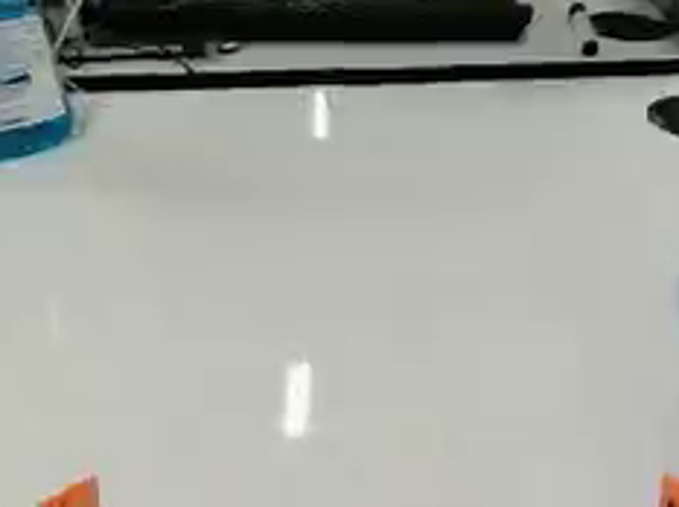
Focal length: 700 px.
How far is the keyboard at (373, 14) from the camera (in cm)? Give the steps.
Real size ≈ 44.2 cm
Edge pixels: (85, 14), (531, 14)
Size in the image = 531 − 85 = 446 px
Depth = focal length × real size ÷ size in the image = 700 × 44.2 ÷ 446 = 69.4 cm
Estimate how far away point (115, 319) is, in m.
0.375
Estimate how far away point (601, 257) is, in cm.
42.5
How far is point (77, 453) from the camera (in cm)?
30.0
